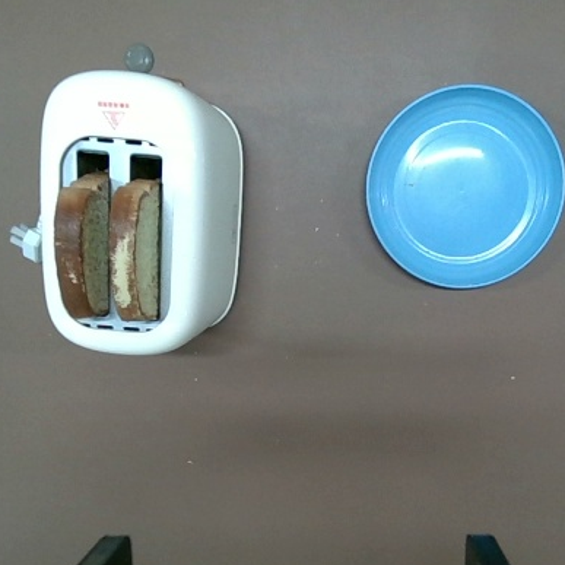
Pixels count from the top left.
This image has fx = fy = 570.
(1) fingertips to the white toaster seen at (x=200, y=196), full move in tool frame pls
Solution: left by 97 mm; up by 145 mm; forward by 294 mm
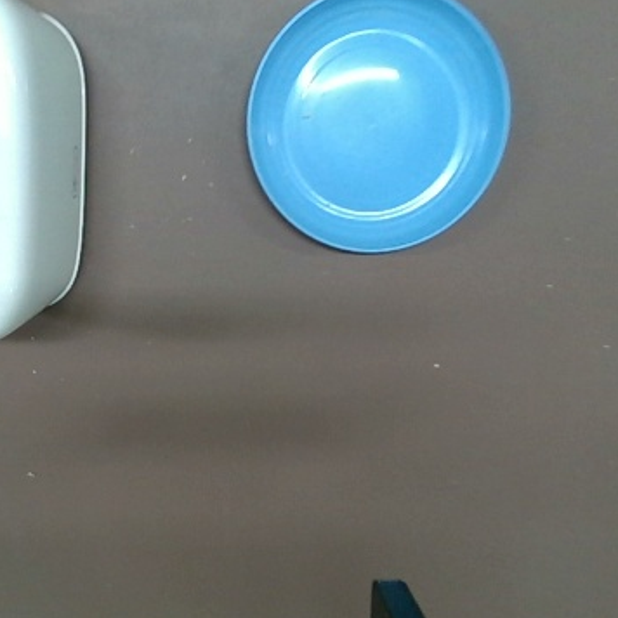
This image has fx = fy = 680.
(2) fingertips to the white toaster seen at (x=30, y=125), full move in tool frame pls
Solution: left by 100 mm; up by 168 mm; forward by 246 mm
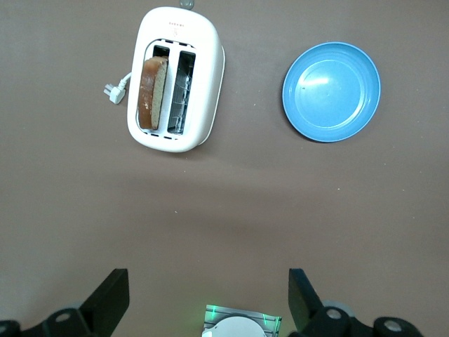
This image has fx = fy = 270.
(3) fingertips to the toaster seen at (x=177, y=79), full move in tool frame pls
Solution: left by 69 mm; up by 184 mm; forward by 286 mm
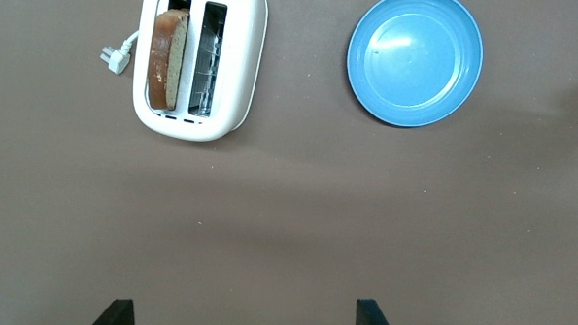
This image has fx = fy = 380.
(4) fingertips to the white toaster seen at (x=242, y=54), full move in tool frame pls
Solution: left by 22 mm; up by 165 mm; forward by 281 mm
